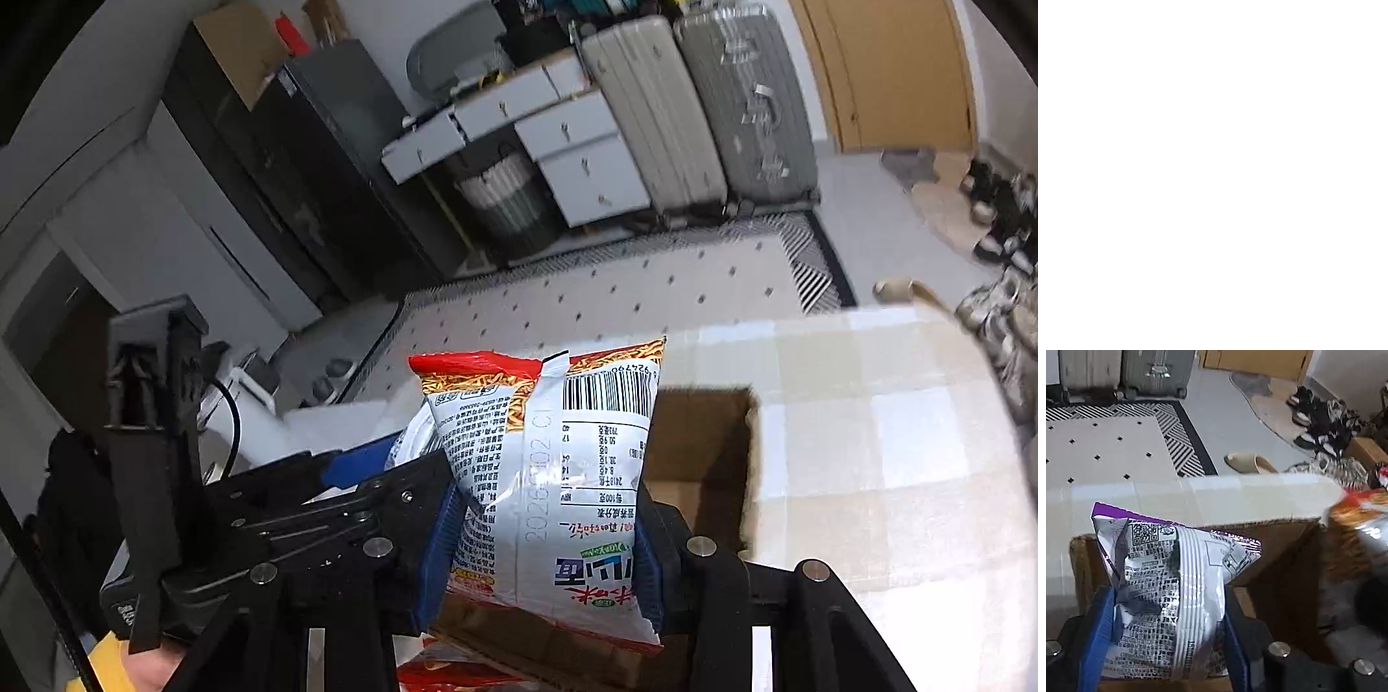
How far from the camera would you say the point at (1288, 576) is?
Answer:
~29 cm
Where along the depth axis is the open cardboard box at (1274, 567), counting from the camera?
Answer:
~28 cm
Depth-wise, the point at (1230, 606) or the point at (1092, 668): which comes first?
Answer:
the point at (1092, 668)
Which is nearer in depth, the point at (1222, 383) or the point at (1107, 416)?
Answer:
the point at (1107, 416)
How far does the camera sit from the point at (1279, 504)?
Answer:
~44 cm
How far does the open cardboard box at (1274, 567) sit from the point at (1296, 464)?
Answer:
~121 cm
